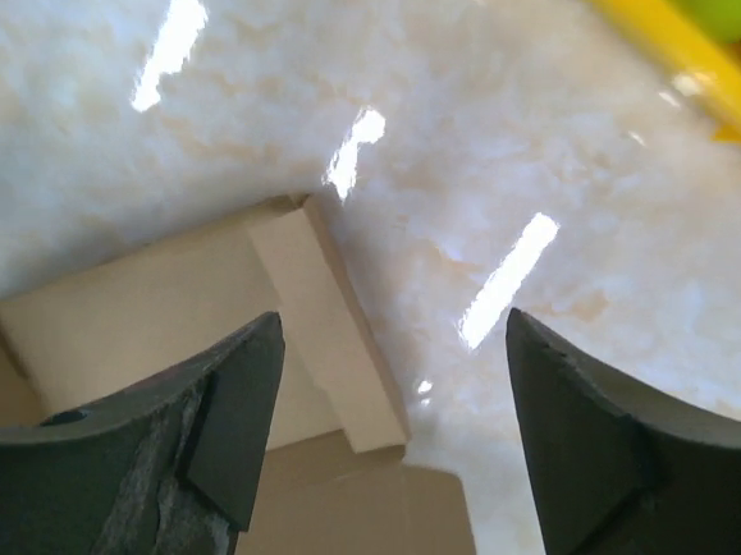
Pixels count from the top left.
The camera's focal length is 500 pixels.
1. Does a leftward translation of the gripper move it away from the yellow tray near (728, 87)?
yes
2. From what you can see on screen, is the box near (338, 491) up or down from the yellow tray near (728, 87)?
down
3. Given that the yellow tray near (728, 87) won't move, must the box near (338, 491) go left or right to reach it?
right
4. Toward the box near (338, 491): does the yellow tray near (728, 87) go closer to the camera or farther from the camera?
farther
